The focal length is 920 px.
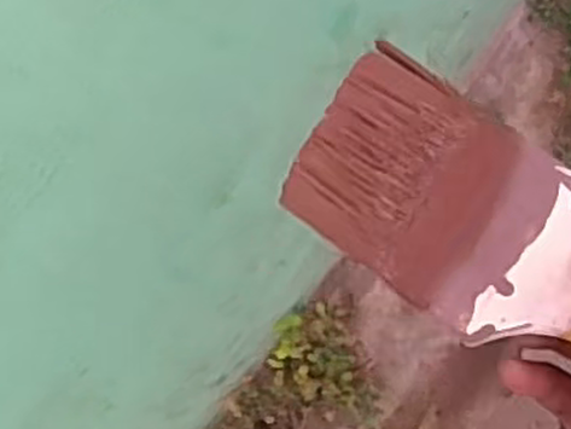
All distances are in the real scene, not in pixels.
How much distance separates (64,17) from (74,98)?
45 mm

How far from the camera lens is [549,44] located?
1.057m

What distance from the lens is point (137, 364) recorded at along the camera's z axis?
2.299 ft

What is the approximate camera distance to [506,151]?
0.893 feet

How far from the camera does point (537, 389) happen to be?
0.282 meters

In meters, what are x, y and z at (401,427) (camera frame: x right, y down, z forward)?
(0.137, 0.251, 1.080)

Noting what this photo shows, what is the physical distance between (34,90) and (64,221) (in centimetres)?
9.3

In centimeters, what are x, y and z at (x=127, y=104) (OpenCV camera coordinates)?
(-6.9, -4.9, 43.0)

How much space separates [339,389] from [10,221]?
28.36 inches

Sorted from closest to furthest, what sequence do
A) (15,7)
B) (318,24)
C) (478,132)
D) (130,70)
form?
(478,132)
(15,7)
(130,70)
(318,24)

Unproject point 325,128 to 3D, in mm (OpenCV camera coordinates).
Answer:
(13, -27, 296)

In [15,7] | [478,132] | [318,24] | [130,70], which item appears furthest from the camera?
[318,24]

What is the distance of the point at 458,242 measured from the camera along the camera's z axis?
0.910ft

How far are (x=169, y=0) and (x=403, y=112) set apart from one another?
0.519ft

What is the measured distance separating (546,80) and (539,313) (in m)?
0.853

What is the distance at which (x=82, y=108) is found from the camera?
40.2 cm

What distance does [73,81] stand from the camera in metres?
0.385

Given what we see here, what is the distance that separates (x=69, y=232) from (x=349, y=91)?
0.206 m

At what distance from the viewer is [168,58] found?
437 millimetres

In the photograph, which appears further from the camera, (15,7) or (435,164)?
(15,7)

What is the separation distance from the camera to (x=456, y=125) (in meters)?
0.278

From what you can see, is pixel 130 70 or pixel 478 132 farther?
pixel 130 70
